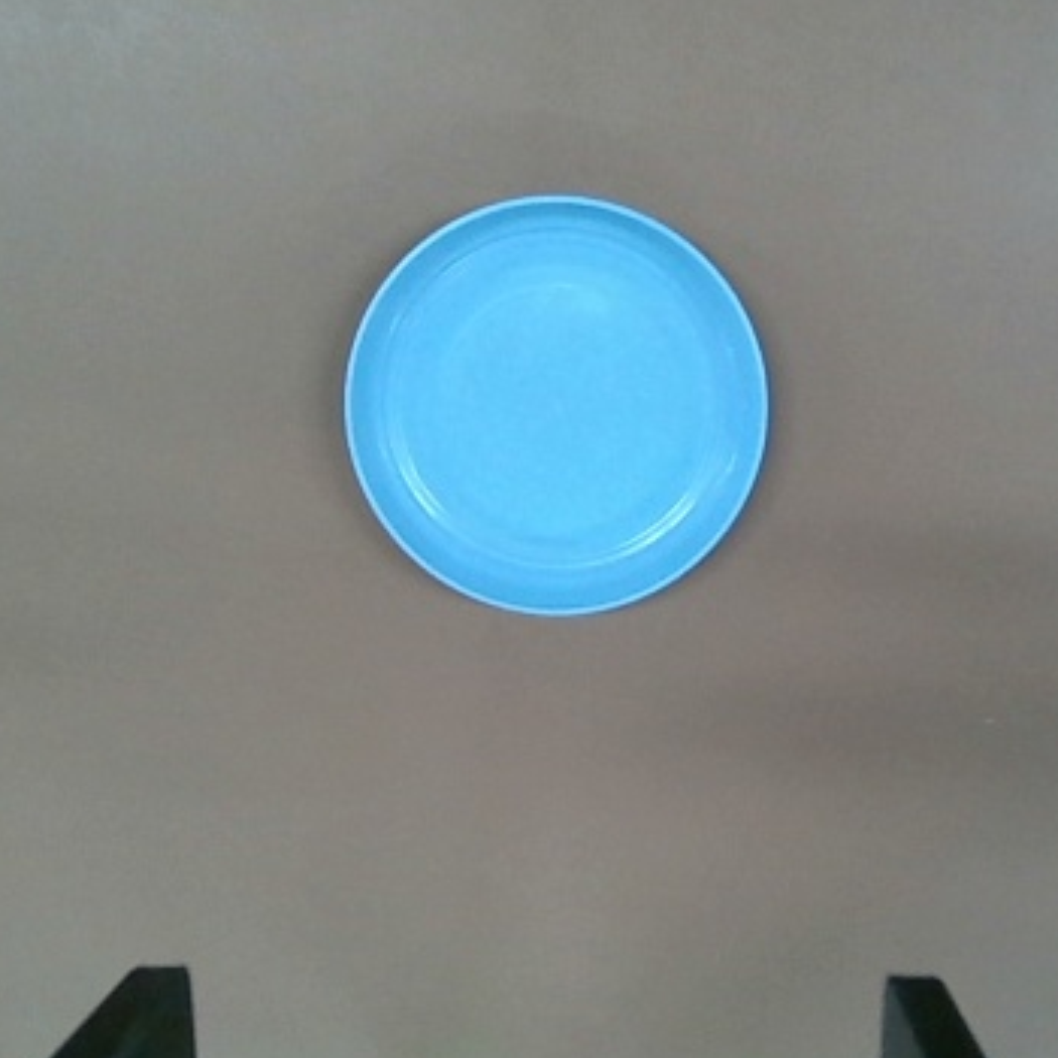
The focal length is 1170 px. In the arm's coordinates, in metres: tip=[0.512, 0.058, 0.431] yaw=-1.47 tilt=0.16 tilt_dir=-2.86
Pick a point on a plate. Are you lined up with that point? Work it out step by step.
Plate: pixel (554, 385)
Going straight down, the gripper lands at: (569, 455)
Error right in the picture ≈ -0.007 m
Error up in the picture ≈ 0.035 m
Picture right, in the arm's axes = (cos(yaw), sin(yaw)) = (cos(-1.47), sin(-1.47)) = (0.101, -0.995)
Picture up, in the arm's axes = (-sin(yaw), cos(yaw)) = (0.995, 0.101)
Move = error right * picture right + error up * picture up = -0.007 * (0.101, -0.995) + 0.035 * (0.995, 0.101) = (0.034, 0.011) m
New position = tip + move = (0.512, 0.058) + (0.034, 0.011) = (0.546, 0.069) m
Length of the move = sqrt(0.034^2 + 0.011^2) = 0.036 m
Lined up (within 0.02 m)? 0.036 >= 0.02, so no
